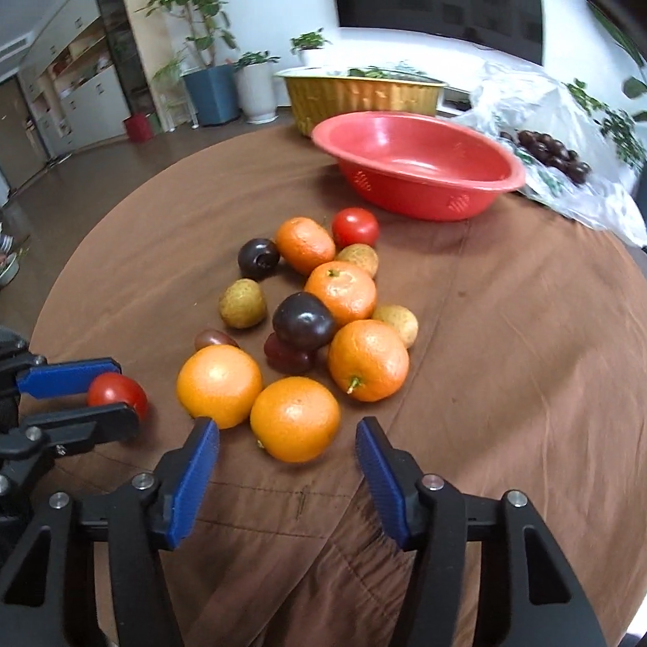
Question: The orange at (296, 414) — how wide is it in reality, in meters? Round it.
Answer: 0.04 m

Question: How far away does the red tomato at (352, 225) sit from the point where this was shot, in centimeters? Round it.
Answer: 19 cm

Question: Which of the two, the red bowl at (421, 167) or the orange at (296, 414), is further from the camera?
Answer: the red bowl

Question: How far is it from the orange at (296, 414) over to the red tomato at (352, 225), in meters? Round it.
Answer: 0.13 m

